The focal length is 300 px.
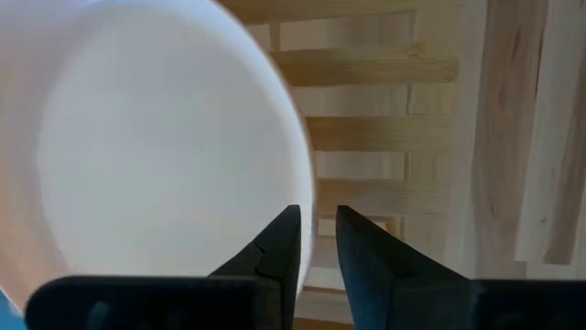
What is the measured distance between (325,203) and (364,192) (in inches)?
0.70

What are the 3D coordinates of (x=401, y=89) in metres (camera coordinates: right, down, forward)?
(0.041, -0.030, 0.114)

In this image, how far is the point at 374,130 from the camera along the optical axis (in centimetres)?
12.0

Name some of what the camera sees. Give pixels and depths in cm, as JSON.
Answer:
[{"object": "pale peach plate", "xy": [137, 146], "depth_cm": 14.6}]

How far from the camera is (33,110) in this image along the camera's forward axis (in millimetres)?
152

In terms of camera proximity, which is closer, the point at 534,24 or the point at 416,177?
the point at 416,177

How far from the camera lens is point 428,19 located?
10.00 inches

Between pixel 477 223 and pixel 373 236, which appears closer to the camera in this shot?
pixel 373 236

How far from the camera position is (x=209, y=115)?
13.1 centimetres

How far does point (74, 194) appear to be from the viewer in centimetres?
15.9

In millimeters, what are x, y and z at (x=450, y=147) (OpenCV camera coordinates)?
(142, -19, 269)

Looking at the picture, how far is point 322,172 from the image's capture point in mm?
127

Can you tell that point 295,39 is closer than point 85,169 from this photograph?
No

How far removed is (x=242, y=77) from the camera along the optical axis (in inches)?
4.73

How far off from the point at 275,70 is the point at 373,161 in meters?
0.053

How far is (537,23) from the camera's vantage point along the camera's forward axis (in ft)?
0.780

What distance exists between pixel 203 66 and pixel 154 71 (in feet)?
0.089

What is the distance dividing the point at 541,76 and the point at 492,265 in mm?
174
